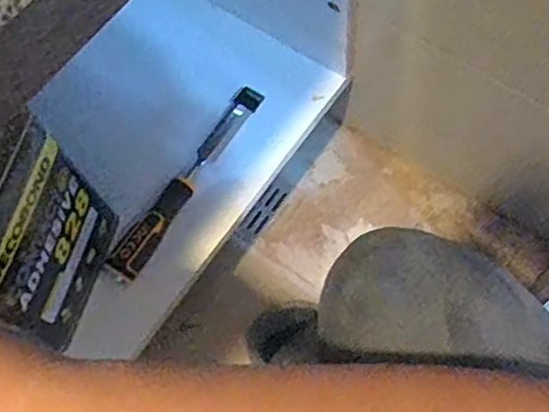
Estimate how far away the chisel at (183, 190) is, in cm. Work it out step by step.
Edges: (255, 89), (117, 273)
Actual size ~ 27.0 cm
Size in the image = sqrt((255 - 117)**2 + (273 - 89)**2) = 230 px
Focal length ~ 650 px
Distance = focal length * actual size / size in the image = 650 * 27.0 / 230 = 76.3 cm
